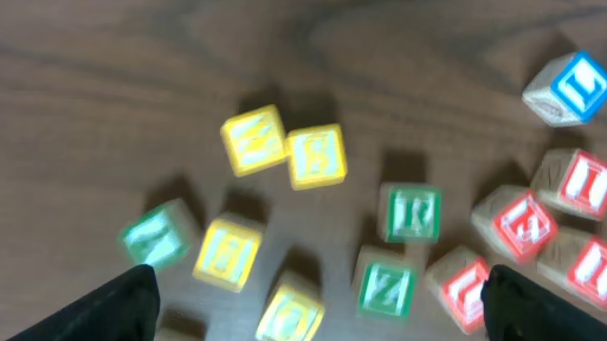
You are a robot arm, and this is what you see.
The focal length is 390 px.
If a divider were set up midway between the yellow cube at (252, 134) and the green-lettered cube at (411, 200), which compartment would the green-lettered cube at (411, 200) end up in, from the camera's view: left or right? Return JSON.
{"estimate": "right"}

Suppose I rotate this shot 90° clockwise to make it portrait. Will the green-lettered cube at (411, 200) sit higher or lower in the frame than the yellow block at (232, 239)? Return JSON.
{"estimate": "lower"}

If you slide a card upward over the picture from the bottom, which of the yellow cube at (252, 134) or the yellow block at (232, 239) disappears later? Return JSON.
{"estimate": "the yellow cube"}

